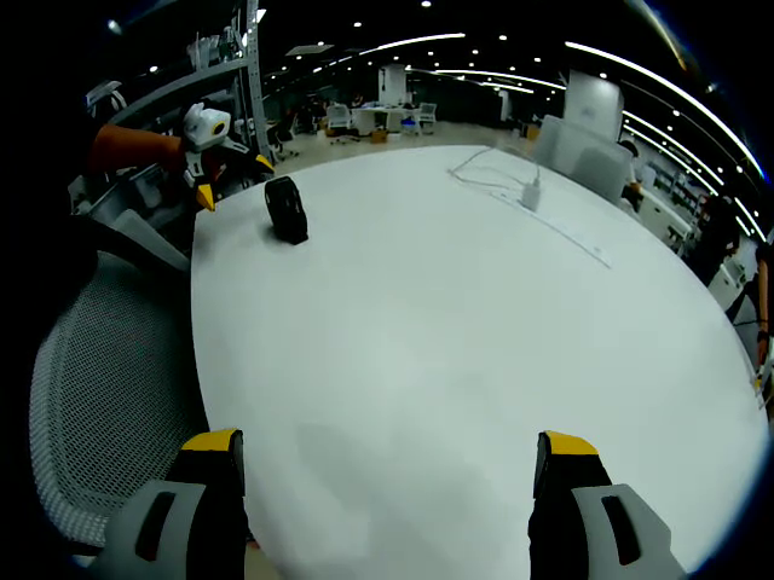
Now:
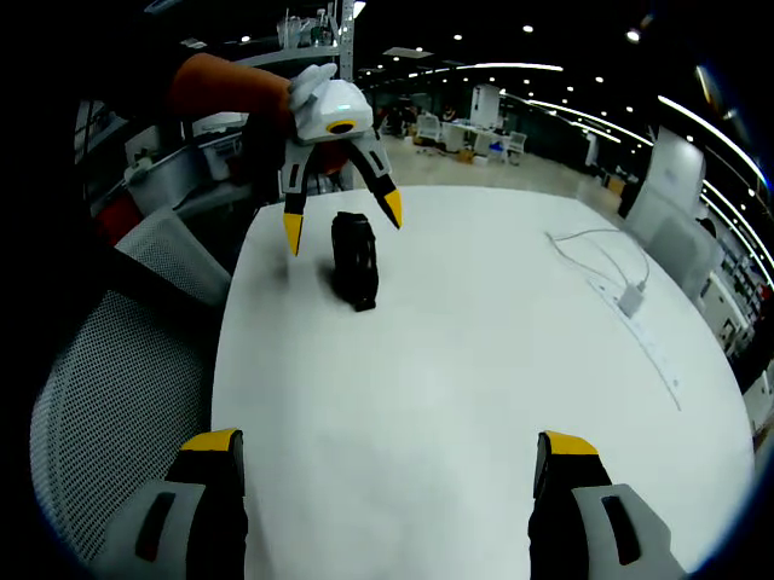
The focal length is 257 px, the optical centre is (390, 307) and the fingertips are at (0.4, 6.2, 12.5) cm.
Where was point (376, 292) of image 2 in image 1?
[307, 227]
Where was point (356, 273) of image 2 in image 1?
[289, 220]
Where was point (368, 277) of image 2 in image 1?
[298, 218]
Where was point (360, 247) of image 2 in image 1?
[288, 195]
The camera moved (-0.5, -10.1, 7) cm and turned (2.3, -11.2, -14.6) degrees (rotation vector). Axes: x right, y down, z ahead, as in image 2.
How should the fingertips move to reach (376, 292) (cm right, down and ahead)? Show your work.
Same point in image 1: (307, 227)
Lens distortion: too large to triangulate
Depth by eye: about 29.0 cm
Right of the camera = (x - centre x) * depth / focal length = (376 - 390) * 29.0 / 257 = -1.6 cm
Down from the camera = (y - centre y) * depth / focal length = (292 - 307) * 29.0 / 257 = -1.7 cm
Offset = (right, down, depth) - fingertips = (-1.6, -1.7, 29.0) - (0.4, 6.2, 12.5) = (-2.0, -7.9, 16.5) cm
Between the fingers? no
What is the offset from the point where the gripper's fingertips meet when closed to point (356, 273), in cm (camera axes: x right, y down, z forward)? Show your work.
Same point in image 1: (289, 220)
Lens distortion: too large to triangulate
Depth by eye: about 27.8 cm
Right of the camera = (x - centre x) * depth / focal length = (356 - 390) * 27.8 / 257 = -3.7 cm
Down from the camera = (y - centre y) * depth / focal length = (273 - 307) * 27.8 / 257 = -3.7 cm
Offset = (right, down, depth) - fingertips = (-3.7, -3.7, 27.8) - (0.4, 6.2, 12.5) = (-4.1, -9.9, 15.3) cm
Between the fingers? no
